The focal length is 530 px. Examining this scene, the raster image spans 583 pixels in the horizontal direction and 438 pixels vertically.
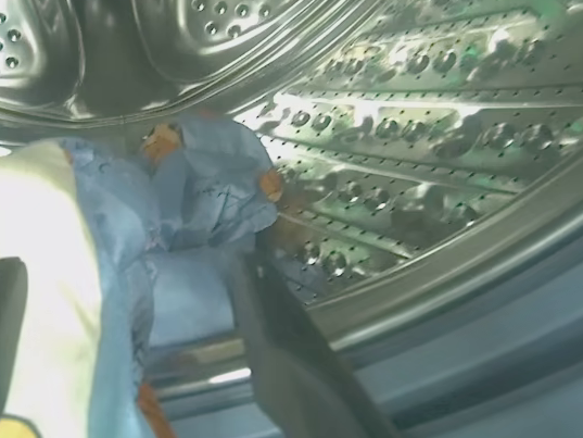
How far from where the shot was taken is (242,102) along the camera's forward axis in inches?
15.52

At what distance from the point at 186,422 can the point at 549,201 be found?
11.3 cm

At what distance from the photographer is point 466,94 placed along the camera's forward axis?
0.309 m

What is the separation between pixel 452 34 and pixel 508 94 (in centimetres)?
5.7

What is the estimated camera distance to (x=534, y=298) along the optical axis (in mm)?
139

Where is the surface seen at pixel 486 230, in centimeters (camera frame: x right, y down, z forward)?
(5.0, 0.3, 16.0)

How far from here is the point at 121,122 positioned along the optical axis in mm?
395

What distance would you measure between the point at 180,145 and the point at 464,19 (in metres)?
0.171

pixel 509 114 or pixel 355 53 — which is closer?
pixel 509 114

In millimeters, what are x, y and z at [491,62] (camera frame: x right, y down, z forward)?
(99, -81, 306)

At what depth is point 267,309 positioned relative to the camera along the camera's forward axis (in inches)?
3.51

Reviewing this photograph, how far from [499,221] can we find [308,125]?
215mm

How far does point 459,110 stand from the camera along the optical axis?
0.307m

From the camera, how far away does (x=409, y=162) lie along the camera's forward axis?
31.0cm

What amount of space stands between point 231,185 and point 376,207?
0.266 feet

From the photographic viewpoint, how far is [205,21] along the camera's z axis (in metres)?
0.375

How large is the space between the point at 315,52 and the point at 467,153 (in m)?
0.145

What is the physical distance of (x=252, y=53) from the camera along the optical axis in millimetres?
396

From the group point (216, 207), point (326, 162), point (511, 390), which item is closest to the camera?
point (511, 390)

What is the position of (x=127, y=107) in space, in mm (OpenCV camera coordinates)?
(-124, -87, 397)

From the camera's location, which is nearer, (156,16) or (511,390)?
(511,390)

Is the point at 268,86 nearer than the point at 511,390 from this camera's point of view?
No

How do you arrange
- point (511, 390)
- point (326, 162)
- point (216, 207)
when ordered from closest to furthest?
1. point (511, 390)
2. point (216, 207)
3. point (326, 162)
